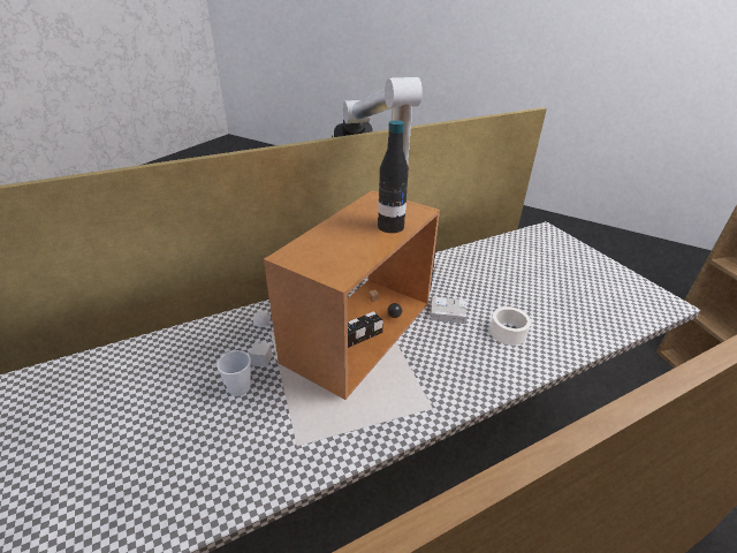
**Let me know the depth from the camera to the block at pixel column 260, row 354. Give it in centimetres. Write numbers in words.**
One hundred two centimetres

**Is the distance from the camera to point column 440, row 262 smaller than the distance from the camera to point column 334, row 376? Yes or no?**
No

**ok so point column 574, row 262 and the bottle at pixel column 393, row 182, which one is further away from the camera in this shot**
Point column 574, row 262

